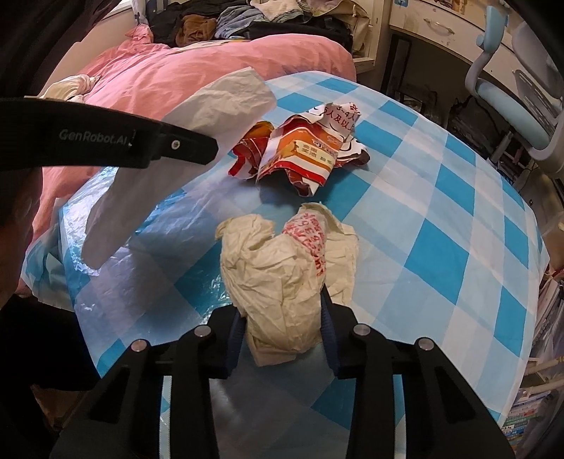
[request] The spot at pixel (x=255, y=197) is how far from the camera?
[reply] Roughly 16.8 centimeters.
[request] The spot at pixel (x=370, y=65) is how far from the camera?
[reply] Roughly 62.0 centimeters.
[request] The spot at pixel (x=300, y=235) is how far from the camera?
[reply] Roughly 11.4 centimeters.
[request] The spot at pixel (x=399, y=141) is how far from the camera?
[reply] Roughly 21.9 centimeters.
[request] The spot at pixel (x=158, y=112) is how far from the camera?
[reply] Roughly 23.1 centimeters.
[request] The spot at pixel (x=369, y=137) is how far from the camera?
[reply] Roughly 21.8 centimeters.
